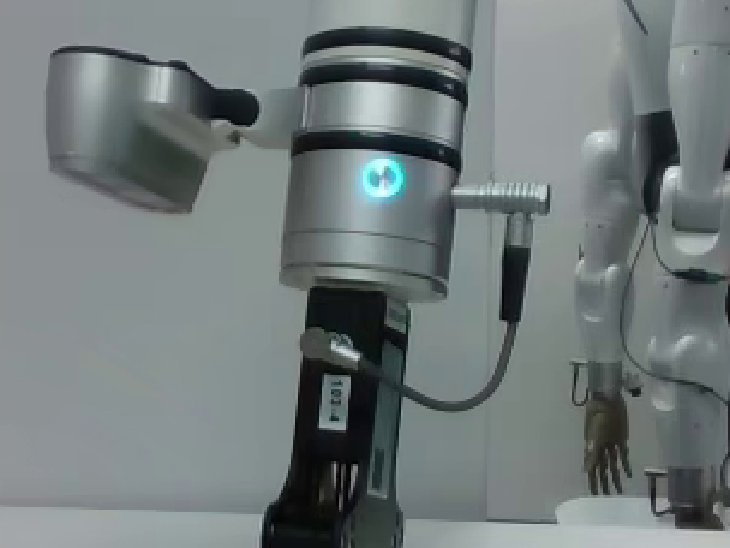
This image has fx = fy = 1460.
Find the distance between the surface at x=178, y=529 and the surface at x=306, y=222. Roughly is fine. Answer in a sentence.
From the surface at x=178, y=529 to the surface at x=306, y=222 it is 35 cm.
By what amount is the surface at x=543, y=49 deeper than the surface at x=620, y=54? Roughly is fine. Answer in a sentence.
The surface at x=543, y=49 is more remote from the camera than the surface at x=620, y=54 by 45 cm.
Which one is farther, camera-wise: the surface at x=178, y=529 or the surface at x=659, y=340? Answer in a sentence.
Between the surface at x=178, y=529 and the surface at x=659, y=340, the greater distance from the camera belongs to the surface at x=659, y=340.
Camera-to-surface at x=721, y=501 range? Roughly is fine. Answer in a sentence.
The surface at x=721, y=501 lies at roughly 189 cm from the camera.
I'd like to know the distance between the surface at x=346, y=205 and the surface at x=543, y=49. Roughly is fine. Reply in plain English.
Straight-line distance, the surface at x=346, y=205 to the surface at x=543, y=49: 214 cm.
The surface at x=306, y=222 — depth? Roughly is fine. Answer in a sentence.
Measured from the camera, the surface at x=306, y=222 is 47 cm away.
